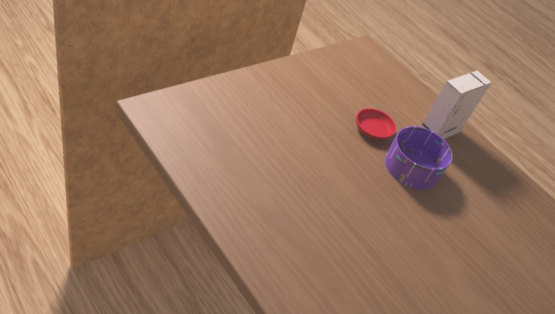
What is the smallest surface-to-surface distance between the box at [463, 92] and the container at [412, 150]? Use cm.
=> 3.6 cm
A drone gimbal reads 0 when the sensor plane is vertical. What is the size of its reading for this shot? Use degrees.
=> 45 deg
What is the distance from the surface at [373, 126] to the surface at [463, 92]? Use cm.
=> 18.7 cm
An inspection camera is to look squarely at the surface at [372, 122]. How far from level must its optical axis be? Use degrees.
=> 90 deg
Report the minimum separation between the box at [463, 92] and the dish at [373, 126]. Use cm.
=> 5.9 cm
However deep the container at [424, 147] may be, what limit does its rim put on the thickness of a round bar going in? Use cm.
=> 10.7 cm
